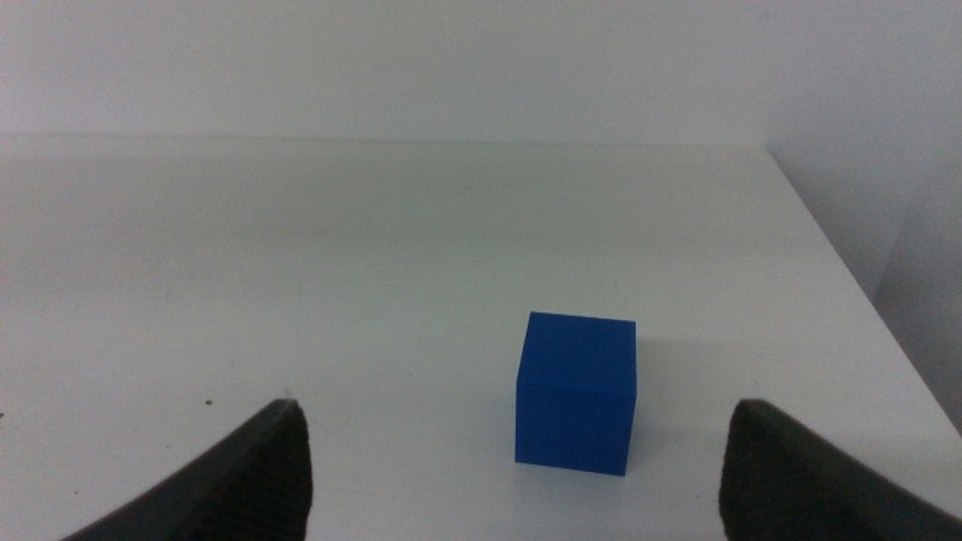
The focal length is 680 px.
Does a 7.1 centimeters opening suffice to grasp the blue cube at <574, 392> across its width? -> yes
